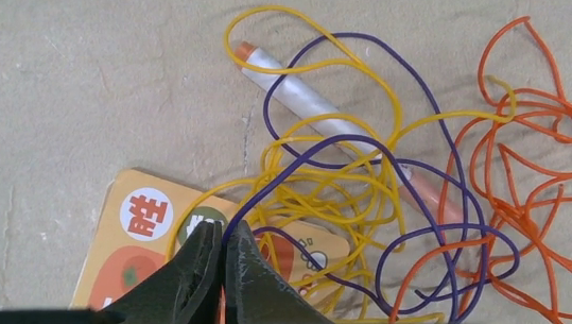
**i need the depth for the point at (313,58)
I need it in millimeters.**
207

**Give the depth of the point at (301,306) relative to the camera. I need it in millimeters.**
79

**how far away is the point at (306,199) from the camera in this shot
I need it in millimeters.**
199

